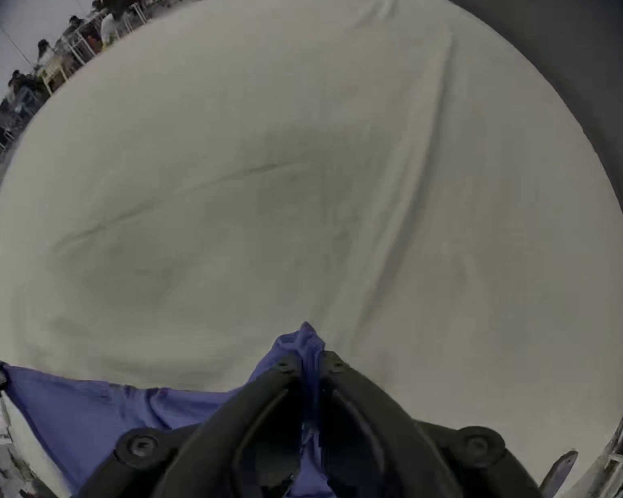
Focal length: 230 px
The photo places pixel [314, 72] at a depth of 9 inches.
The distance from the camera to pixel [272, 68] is 9 inches.
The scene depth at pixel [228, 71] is 9 inches.
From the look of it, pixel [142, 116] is 9 inches from the camera.
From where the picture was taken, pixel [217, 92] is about 9 inches away.
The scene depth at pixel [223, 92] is 9 inches.
